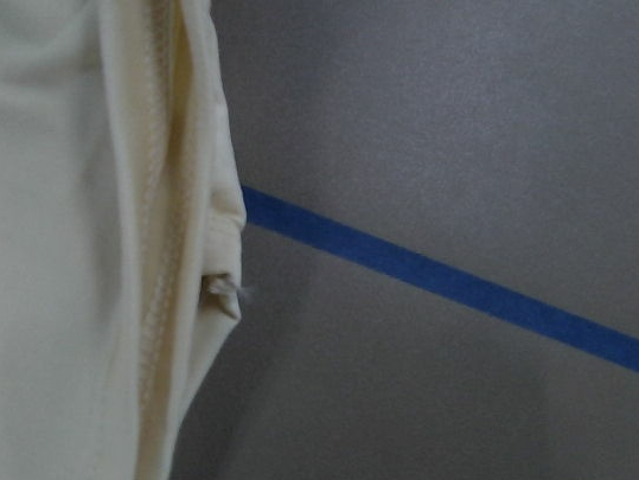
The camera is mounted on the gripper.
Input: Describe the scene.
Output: A piece of cream fabric with stitched seams and folded edges fills the left side of the view. It lies on a plain grey surface, with a blue strip running diagonally down to the right. A small frayed tuft sticks out at the fabric's edge.
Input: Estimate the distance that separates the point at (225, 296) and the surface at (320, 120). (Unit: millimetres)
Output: Around 63 mm, point to point.
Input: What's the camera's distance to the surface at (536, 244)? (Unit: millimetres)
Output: Roughly 178 mm from the viewpoint.
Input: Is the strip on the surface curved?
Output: No, it's straight.
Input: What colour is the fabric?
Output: The fabric is cream, a pale yellow.
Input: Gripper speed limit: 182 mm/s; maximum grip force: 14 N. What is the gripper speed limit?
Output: 182 mm/s
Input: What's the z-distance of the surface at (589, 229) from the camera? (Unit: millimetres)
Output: That's 182 mm.
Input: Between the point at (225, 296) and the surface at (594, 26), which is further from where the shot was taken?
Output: The surface at (594, 26) is more distant.
